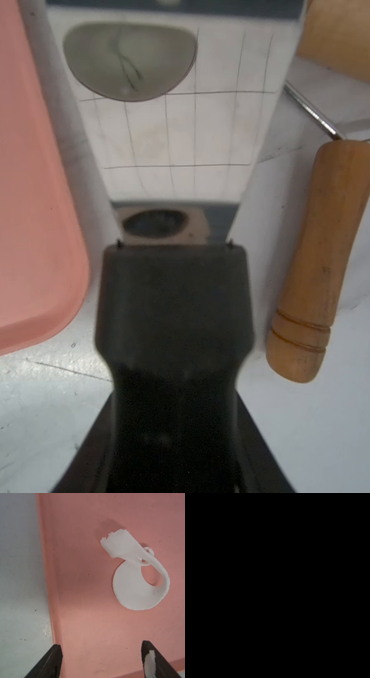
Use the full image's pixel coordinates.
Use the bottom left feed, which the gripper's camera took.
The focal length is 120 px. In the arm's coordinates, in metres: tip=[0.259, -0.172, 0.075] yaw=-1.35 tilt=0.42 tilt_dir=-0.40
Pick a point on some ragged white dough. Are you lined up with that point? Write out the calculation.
Ragged white dough: pixel (131, 587)
Where the gripper would land: (82, 616)
Offset right in the image ≈ 0.065 m
Offset up in the image ≈ 0.035 m
Image right, in the arm's axes = (cos(yaw), sin(yaw)) = (cos(-1.35), sin(-1.35)) = (0.219, -0.976)
Image up, in the arm's axes = (-sin(yaw), cos(yaw)) = (0.976, 0.219)
Move = offset right × image right + offset up × image up = 0.065 × (0.219, -0.976) + 0.035 × (0.976, 0.219) = (0.048, -0.056) m
Target = tip + move = (0.259, -0.172) + (0.048, -0.056) = (0.307, -0.228) m
Distance to move = √(0.048² + (-0.056)²) = 0.074 m
Lined up (within 0.02 m)? 0.074 ≥ 0.02, so no
